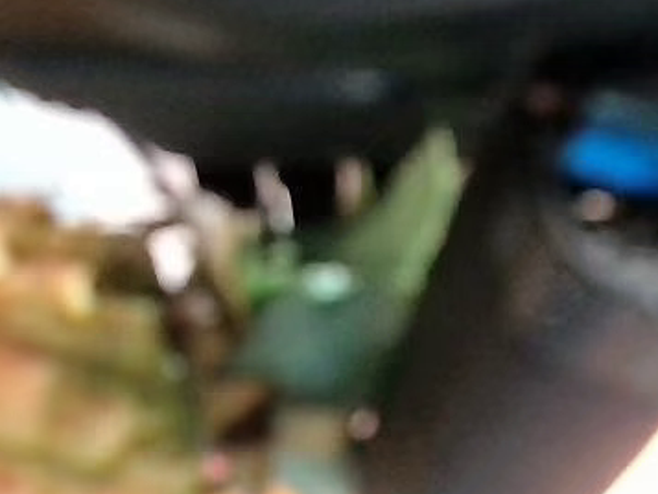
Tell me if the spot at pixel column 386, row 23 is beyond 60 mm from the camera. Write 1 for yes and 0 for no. 0
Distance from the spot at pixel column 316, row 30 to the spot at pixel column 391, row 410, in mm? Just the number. 48
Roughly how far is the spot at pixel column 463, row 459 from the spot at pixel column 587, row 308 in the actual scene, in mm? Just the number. 25
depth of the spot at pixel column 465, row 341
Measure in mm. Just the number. 60
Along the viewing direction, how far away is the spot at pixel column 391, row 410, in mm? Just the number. 73
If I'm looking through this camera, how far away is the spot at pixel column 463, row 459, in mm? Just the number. 66
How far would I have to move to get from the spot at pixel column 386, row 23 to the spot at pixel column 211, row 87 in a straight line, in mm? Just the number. 21
